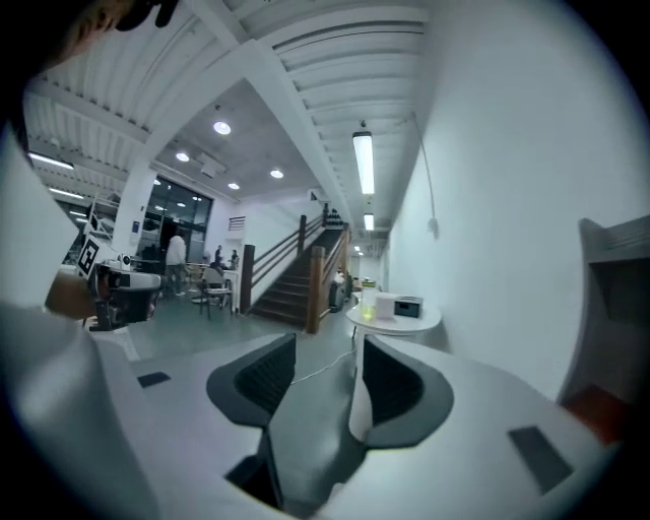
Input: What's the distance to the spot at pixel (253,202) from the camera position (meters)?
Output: ~7.218 m
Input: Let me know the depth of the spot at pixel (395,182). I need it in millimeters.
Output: ~2379 mm
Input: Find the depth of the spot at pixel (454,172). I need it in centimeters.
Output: ~62.9 cm
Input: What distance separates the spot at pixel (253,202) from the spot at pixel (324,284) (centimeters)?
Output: ~689.6 cm
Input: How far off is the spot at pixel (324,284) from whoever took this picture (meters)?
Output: ~2.616 m
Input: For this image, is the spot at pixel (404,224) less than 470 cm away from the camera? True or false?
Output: true
